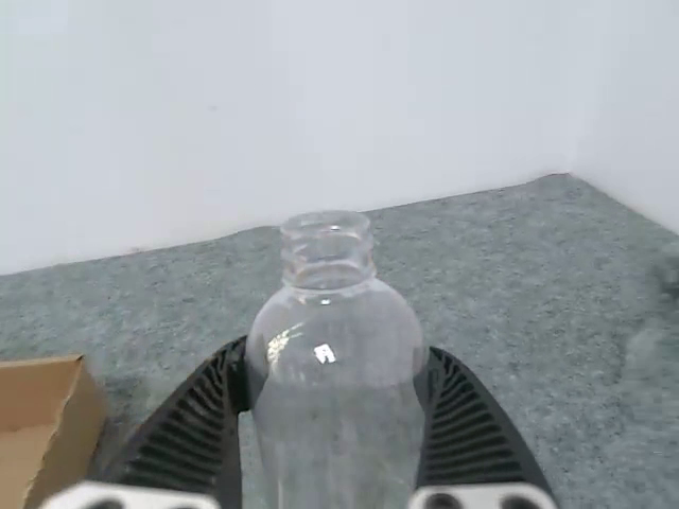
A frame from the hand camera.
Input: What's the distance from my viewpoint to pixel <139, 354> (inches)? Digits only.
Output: 14.3
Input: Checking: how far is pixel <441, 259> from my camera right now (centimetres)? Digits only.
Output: 46.9
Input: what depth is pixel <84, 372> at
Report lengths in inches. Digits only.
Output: 11.2
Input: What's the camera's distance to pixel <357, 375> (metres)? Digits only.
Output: 0.111
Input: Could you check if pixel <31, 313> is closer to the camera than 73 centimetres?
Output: yes
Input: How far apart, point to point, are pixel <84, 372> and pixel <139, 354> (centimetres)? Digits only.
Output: 7.9
